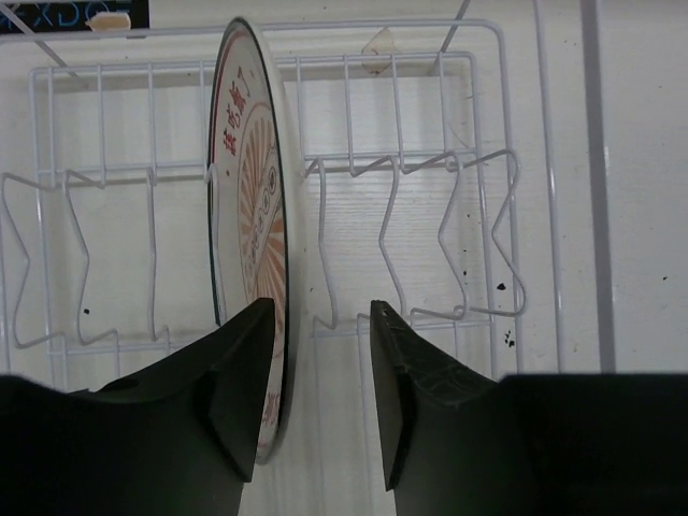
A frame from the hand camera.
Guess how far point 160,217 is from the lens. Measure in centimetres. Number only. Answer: 28
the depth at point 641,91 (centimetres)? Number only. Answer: 29
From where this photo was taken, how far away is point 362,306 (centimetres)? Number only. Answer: 29
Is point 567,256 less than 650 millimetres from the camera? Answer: Yes
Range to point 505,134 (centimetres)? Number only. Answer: 29
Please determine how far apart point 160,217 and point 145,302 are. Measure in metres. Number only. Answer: 0.06
